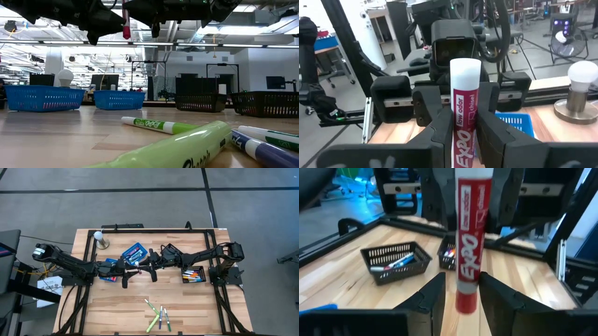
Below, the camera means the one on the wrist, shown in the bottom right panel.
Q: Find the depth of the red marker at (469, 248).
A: It's about 0.092 m away.
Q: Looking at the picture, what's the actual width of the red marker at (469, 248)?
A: Something like 0.017 m.
